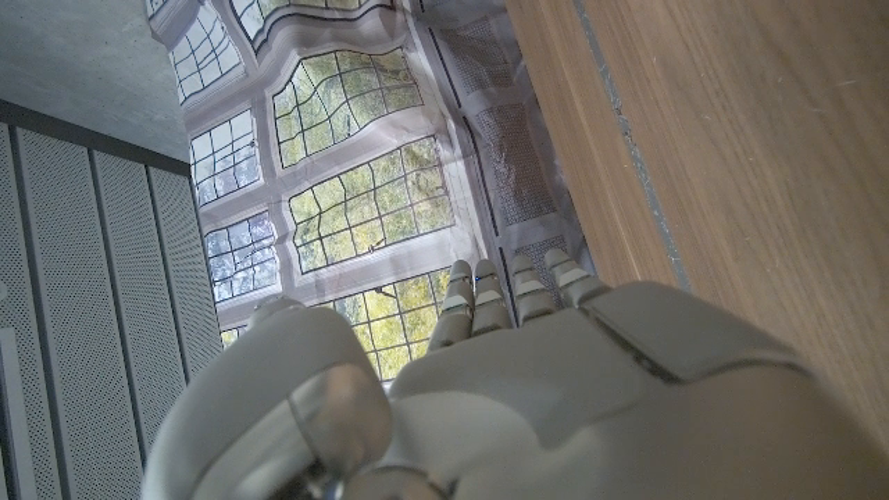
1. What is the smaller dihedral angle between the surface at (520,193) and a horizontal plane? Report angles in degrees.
about 70°
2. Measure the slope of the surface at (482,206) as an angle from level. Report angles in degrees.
about 82°
